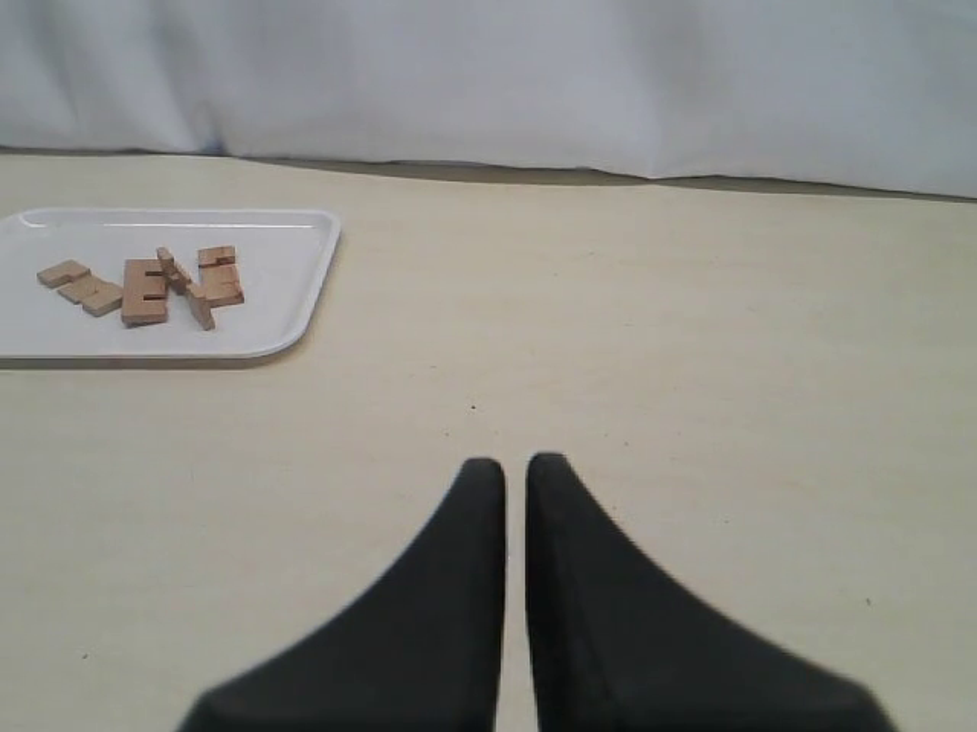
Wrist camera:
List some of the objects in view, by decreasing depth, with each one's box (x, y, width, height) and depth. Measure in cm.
- white tray: [0, 209, 340, 157], 55.6 cm
- brown wooden block: [198, 246, 39, 22], 54.8 cm
- brown wooden block: [37, 259, 53, 29], 52.1 cm
- brown wooden block: [58, 274, 41, 31], 50.7 cm
- brown wooden block: [121, 259, 47, 66], 50.4 cm
- brown wooden block: [81, 279, 41, 38], 49.6 cm
- brown wooden block: [186, 282, 29, 49], 48.1 cm

